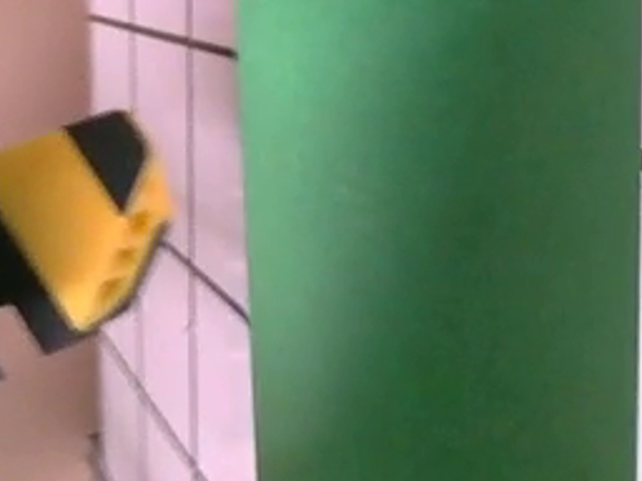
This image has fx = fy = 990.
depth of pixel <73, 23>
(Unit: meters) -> 0.643 meters
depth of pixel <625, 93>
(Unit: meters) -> 0.059 meters
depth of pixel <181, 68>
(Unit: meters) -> 0.447 meters
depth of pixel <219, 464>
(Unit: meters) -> 0.448 meters
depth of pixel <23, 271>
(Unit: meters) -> 0.286 meters
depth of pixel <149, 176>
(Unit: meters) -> 0.269 meters
